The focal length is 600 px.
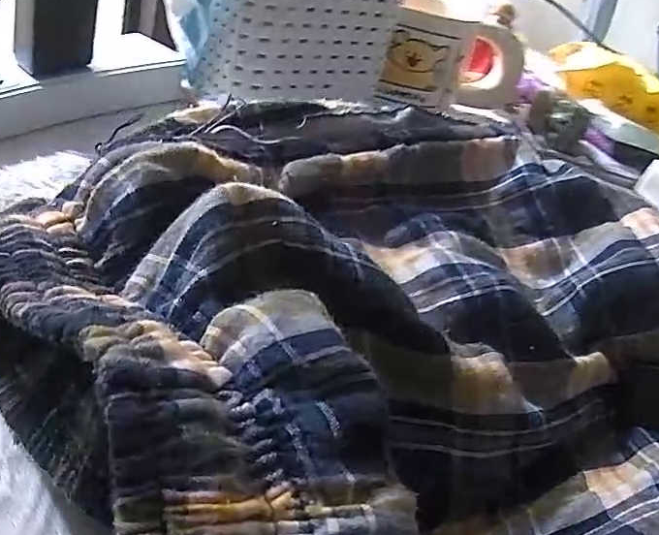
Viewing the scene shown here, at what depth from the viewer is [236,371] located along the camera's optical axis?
87 mm

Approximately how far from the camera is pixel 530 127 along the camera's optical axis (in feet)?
1.383

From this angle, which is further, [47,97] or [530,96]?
[530,96]

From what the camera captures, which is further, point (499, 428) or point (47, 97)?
point (47, 97)

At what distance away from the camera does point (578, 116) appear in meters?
0.387

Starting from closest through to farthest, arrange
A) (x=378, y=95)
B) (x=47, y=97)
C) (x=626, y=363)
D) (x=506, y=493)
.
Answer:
(x=506, y=493) → (x=626, y=363) → (x=47, y=97) → (x=378, y=95)

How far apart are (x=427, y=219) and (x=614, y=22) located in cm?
188.2

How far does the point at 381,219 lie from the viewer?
0.510 ft

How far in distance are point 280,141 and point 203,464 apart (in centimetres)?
9.8

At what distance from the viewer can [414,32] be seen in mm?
354

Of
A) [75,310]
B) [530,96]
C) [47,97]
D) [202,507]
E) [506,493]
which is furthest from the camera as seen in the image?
[530,96]

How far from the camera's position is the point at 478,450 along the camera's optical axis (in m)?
0.122

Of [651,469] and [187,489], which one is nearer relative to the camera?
[187,489]

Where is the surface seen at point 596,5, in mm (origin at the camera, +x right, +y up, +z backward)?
(811, 874, -1621)

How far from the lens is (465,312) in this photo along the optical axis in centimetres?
13.4

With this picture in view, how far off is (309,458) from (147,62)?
1.014ft

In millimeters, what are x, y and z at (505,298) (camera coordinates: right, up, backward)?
(42, -6, -138)

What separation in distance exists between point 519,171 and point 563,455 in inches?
3.76

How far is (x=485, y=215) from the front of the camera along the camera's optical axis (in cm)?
17.4

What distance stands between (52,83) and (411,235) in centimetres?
23.4

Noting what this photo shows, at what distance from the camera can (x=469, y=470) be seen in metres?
0.121

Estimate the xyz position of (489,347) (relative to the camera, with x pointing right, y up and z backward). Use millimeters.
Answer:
(37, -17, -133)

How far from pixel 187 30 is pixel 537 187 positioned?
228mm
